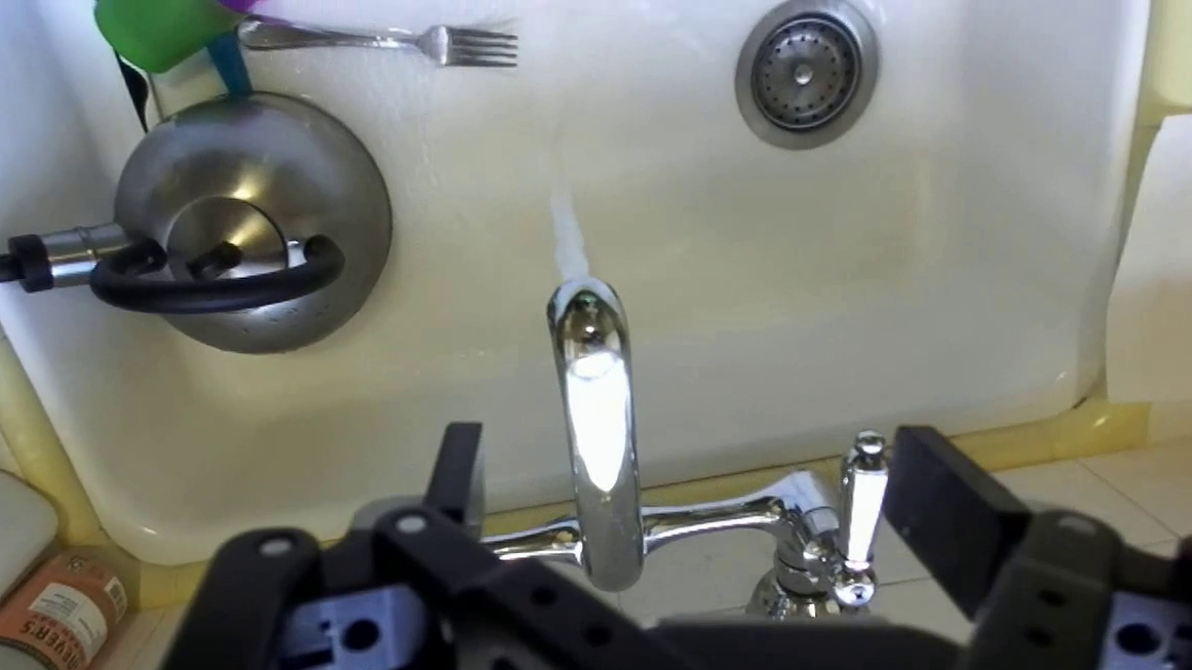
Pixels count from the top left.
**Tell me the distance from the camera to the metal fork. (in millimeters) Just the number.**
562

